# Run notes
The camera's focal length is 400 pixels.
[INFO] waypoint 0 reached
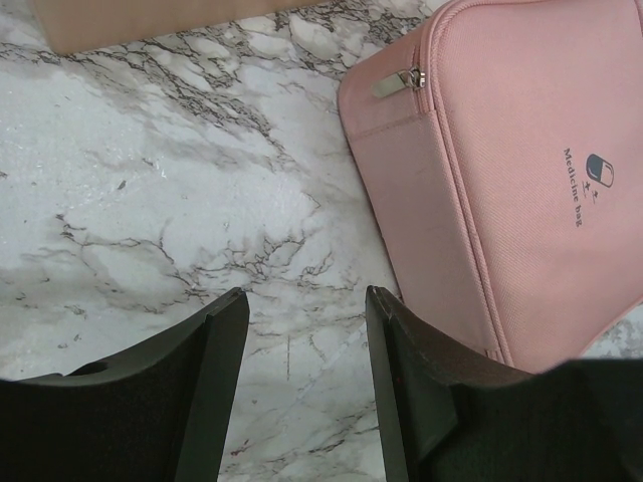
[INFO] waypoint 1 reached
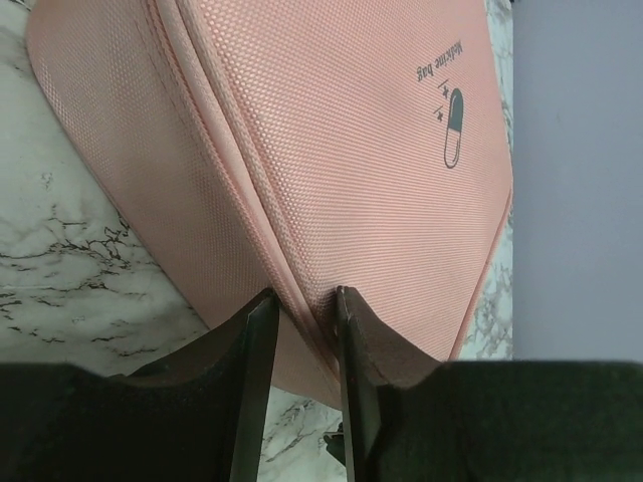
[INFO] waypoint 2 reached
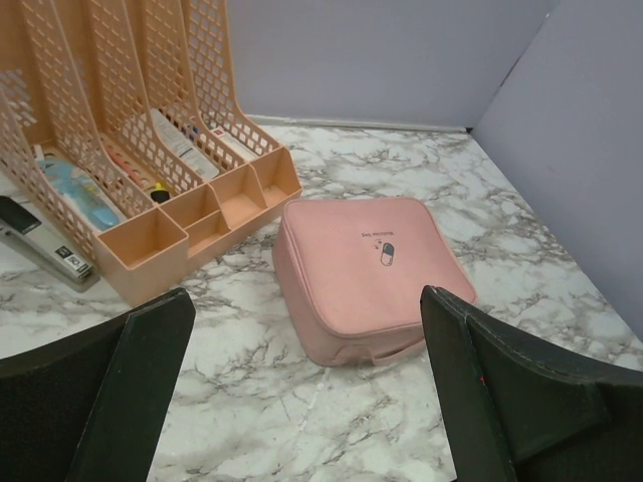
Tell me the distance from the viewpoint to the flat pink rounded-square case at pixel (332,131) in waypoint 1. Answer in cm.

13.3 centimetres

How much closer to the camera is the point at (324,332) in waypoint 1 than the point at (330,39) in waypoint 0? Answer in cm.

14.2 centimetres

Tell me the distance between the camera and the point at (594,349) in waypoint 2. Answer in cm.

69.7 centimetres

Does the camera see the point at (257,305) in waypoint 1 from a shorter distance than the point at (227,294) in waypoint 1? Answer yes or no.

yes

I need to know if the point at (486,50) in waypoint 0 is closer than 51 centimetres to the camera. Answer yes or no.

yes

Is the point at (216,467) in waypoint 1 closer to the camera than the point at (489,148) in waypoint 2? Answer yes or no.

yes

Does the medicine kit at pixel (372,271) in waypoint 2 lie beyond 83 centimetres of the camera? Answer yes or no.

no

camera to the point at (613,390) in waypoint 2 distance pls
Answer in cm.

5.3 centimetres

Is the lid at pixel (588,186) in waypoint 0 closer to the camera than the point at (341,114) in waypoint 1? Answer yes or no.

no

